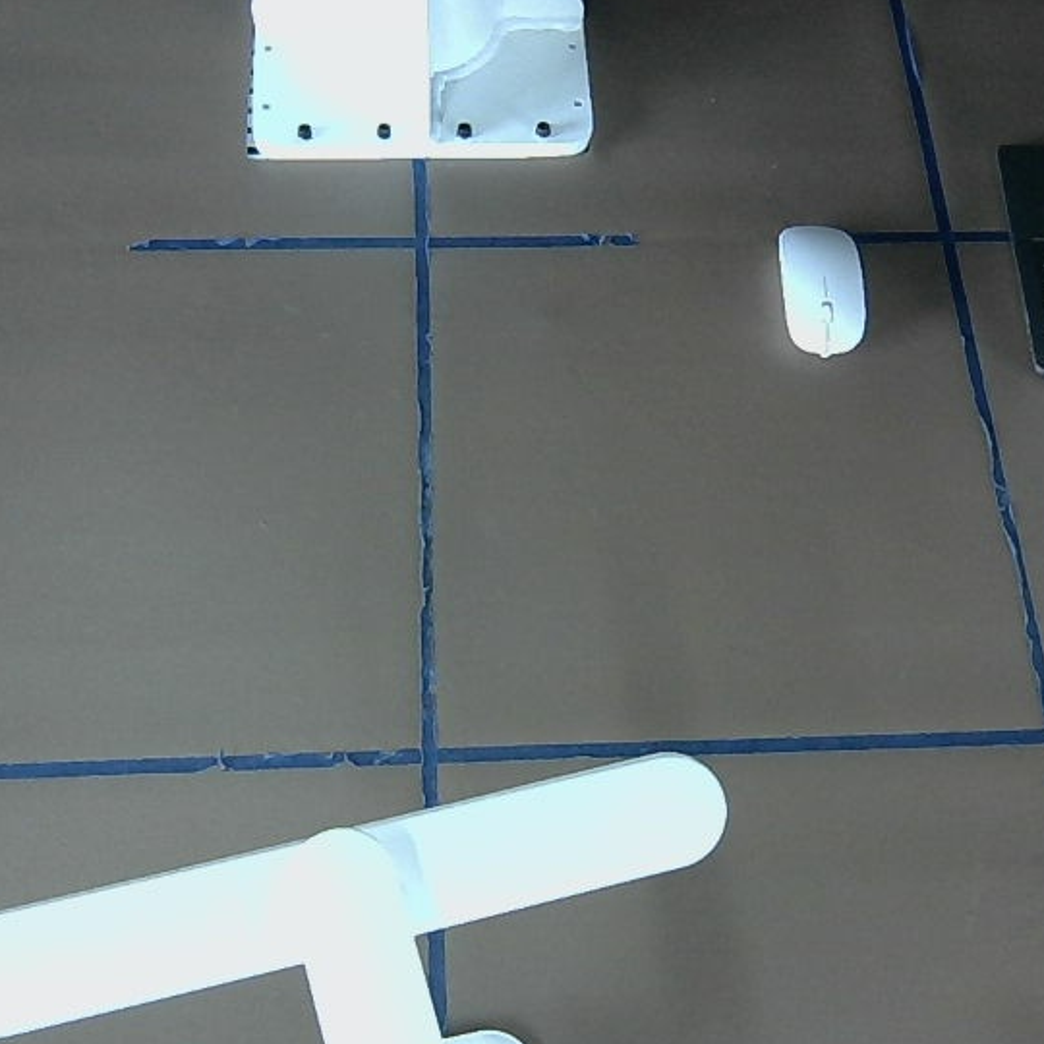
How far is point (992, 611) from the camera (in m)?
0.89
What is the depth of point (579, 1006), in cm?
78.1
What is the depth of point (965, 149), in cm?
106.2
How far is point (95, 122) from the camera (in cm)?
102.5
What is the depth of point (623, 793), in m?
0.48
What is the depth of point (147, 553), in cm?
88.4
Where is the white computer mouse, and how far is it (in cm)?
(820, 267), 97.5 cm
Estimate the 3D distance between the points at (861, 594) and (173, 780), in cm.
46.1
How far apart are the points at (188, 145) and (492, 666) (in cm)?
48.2
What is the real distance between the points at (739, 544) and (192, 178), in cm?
49.9
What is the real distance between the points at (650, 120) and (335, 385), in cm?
34.9
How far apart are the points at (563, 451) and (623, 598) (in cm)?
11.8
